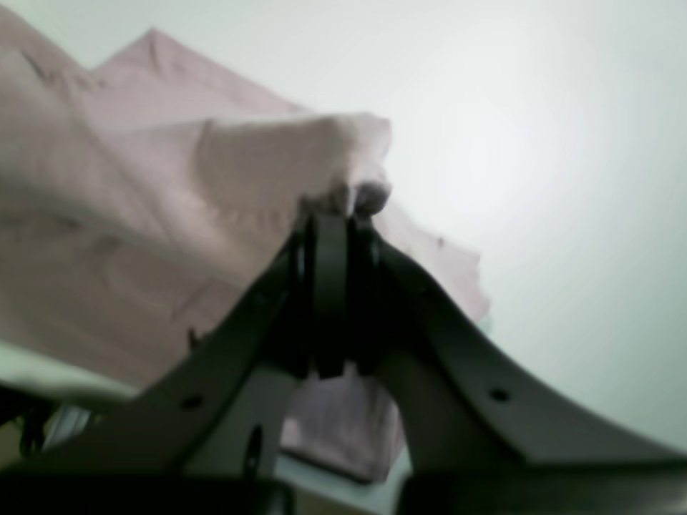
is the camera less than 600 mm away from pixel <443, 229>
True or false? True.
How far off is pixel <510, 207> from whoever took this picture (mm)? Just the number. 273
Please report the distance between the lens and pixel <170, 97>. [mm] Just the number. 208
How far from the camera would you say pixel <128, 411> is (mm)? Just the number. 56
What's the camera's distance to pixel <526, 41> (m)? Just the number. 0.278
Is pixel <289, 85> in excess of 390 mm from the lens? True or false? False.
